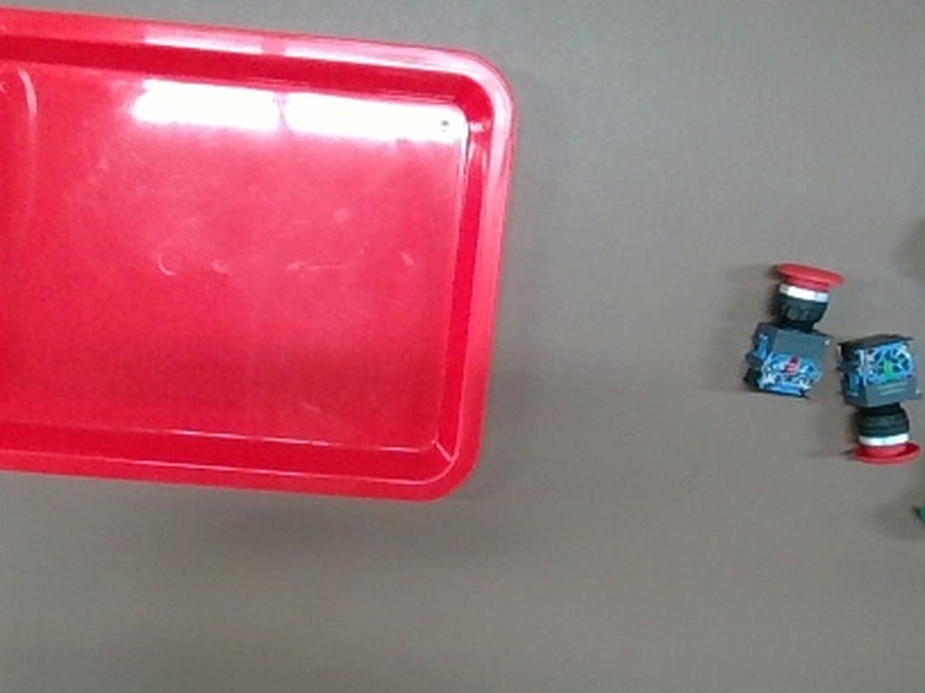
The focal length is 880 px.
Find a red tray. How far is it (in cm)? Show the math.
Pixel: (214, 241)
Edge pixels: (182, 480), (223, 30)
Span in pixels = √((223 - 182)² + (480 - 30)²) = 452 px
Real span ≈ 25.9 cm
Depth = focal length · real span / span in pixels = 880 · 25.9 / 452 = 50.4 cm
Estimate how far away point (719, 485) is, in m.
0.58
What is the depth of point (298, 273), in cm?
53.9
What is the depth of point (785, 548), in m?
0.59
